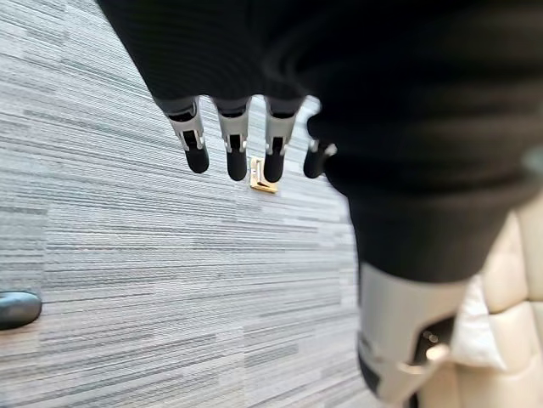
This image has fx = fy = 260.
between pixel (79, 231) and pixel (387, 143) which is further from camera pixel (79, 231)
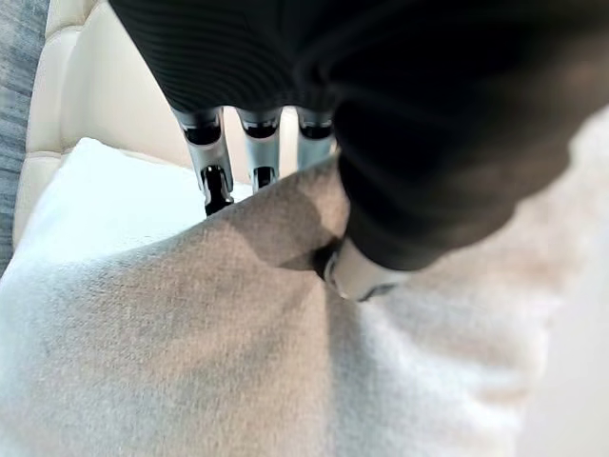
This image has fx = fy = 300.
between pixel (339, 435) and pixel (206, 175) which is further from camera pixel (206, 175)
